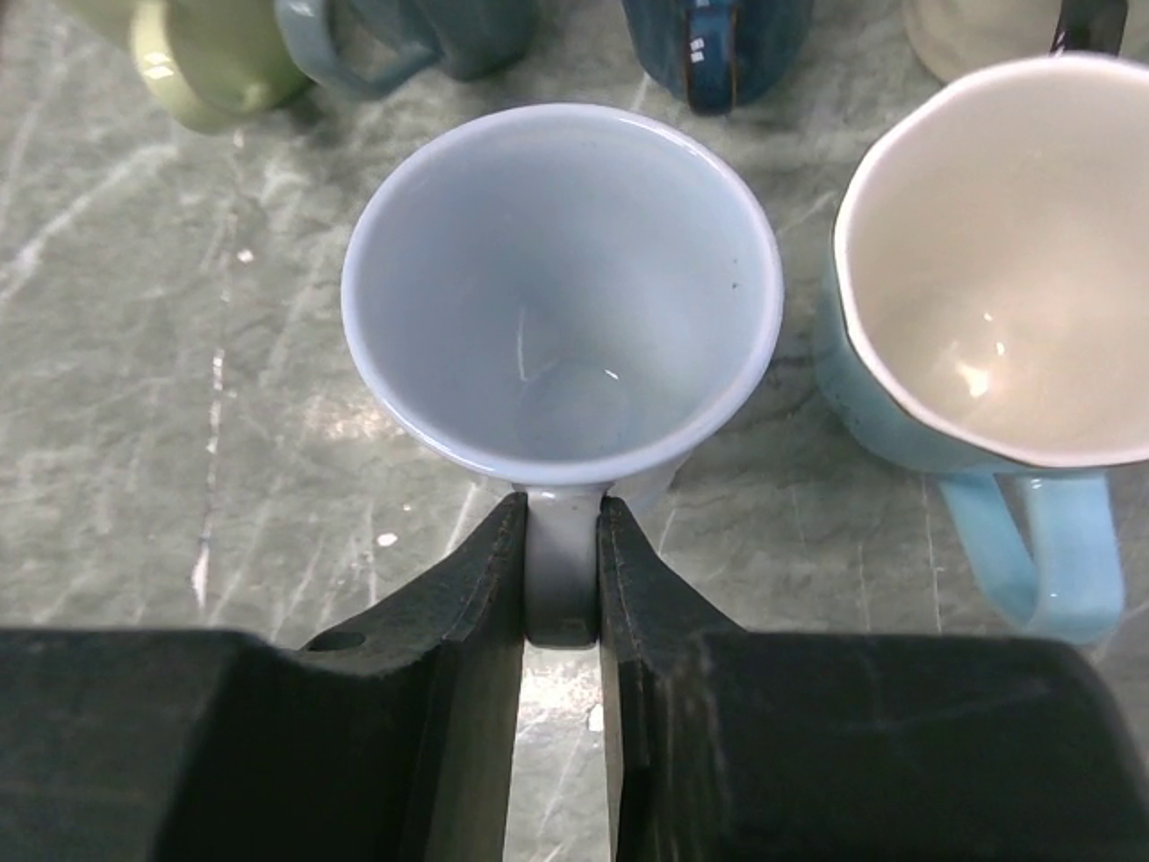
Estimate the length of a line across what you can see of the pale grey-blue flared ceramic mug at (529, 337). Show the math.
Real span ~ 8.1 cm
Endpoints: (356, 226), (698, 445)
Apparent span = sqrt((698 - 356)**2 + (445 - 226)**2) = 406 px
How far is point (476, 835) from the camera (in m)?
0.083
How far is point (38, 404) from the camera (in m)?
0.326
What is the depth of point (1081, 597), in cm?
13.7
